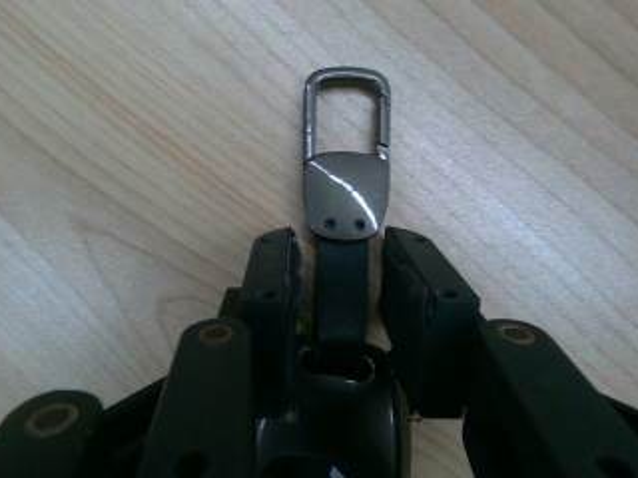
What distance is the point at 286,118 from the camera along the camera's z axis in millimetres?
111

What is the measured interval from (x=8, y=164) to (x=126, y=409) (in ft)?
0.275

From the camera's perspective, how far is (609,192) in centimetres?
11.4

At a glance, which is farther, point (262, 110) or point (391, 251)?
point (262, 110)

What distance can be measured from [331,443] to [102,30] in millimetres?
113

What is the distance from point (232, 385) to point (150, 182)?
0.235 ft

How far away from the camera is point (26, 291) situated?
0.110 metres

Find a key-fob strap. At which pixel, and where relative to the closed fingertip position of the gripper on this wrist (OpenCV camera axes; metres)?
(341, 285), offset (0.000, 0.003, -0.025)

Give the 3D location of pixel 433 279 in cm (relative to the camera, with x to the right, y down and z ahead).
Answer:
(1.9, 0.7, 7.5)

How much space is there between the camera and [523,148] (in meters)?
0.113

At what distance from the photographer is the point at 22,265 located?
0.360 feet

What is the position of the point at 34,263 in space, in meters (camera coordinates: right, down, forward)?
(-0.074, 0.007, 0.110)

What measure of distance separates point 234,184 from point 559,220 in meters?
0.084

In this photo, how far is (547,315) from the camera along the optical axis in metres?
0.113

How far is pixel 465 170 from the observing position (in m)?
0.113

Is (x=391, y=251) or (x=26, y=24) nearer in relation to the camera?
(x=391, y=251)

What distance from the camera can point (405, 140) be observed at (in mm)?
112
